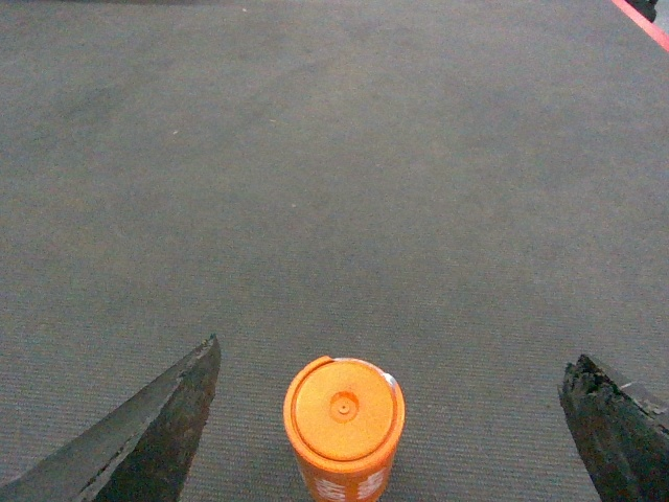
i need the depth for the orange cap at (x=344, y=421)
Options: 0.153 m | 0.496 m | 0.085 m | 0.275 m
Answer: 0.153 m
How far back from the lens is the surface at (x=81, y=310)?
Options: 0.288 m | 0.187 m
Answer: 0.288 m
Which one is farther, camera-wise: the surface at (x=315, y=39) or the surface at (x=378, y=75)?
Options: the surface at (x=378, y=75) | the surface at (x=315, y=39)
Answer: the surface at (x=315, y=39)
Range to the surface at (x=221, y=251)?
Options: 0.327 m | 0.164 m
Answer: 0.327 m
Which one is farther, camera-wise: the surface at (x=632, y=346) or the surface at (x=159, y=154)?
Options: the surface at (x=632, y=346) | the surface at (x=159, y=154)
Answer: the surface at (x=159, y=154)
